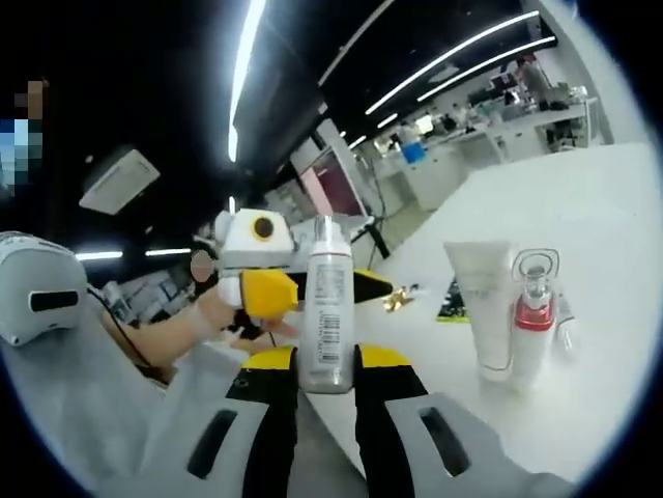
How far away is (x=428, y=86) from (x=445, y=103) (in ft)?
1.879

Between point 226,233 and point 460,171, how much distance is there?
8.102 ft

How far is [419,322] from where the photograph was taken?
353 mm

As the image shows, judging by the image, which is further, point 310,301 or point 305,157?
point 305,157

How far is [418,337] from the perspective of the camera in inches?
12.63

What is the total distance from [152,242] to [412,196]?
15.984 ft

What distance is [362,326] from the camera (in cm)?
43.8

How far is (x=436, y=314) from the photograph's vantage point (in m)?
0.340

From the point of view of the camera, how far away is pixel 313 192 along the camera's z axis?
83.4 cm

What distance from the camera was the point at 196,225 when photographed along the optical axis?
144.75 inches

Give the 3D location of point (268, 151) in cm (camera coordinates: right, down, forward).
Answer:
(-21.4, -35.7, 72.4)

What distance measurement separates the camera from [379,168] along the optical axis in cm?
328.7

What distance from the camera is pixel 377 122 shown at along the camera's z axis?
4514 mm

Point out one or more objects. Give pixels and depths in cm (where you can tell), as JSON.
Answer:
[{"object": "white tube", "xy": [482, 306], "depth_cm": 14.7}, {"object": "gold packet", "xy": [399, 299], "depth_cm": 44.4}, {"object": "red-collared pump bottle", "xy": [531, 316]}, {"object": "white bottle", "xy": [328, 311], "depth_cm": 11.1}, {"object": "white table", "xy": [601, 239]}]

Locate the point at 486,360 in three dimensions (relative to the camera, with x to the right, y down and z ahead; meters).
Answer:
(0.166, 0.115, 0.164)

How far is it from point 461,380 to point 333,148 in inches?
23.45

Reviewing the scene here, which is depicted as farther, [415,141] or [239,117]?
[415,141]
